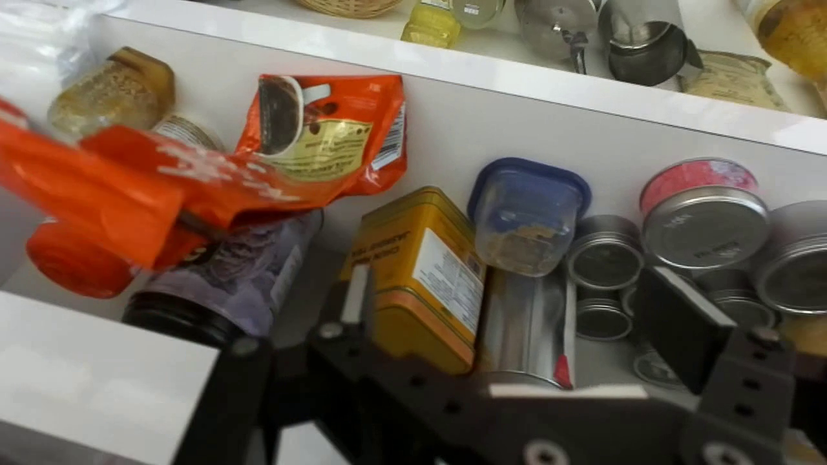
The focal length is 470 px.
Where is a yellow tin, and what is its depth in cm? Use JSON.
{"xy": [419, 284], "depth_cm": 29.9}
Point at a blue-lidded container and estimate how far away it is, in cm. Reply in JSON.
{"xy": [529, 212], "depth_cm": 30.5}
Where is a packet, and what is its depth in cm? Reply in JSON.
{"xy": [323, 145], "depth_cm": 28.1}
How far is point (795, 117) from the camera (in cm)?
29.0
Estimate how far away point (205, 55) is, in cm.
31.9
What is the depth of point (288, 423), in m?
0.114
